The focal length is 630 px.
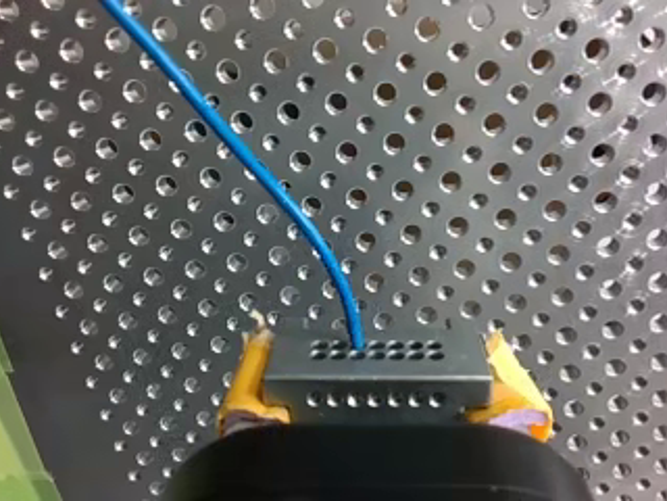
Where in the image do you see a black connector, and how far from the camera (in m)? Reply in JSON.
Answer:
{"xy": [378, 366], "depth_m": 0.112}

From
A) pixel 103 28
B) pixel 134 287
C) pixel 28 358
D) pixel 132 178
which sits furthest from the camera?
pixel 28 358

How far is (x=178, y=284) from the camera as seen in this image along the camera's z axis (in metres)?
0.294

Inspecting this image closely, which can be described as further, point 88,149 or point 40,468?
point 40,468

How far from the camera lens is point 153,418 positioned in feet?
1.068

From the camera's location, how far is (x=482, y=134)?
251 mm

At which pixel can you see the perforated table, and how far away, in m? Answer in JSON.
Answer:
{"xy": [595, 209], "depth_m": 0.256}

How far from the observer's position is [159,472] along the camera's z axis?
0.339m

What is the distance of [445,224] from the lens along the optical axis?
26.7 cm

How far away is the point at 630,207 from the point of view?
254 mm

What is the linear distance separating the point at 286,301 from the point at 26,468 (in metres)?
0.184

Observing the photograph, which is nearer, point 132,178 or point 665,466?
point 132,178

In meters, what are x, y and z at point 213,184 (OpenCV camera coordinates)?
(-0.052, -0.028, 0.276)

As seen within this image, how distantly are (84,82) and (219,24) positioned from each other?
2.46 inches

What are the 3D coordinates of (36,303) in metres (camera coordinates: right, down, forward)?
(-0.141, 0.026, 0.307)

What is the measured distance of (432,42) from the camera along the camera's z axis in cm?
24.0

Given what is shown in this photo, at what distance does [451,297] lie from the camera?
27.9 cm

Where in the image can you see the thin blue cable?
(234, 136)

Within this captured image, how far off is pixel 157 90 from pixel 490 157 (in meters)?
0.138

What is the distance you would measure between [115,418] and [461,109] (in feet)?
0.757
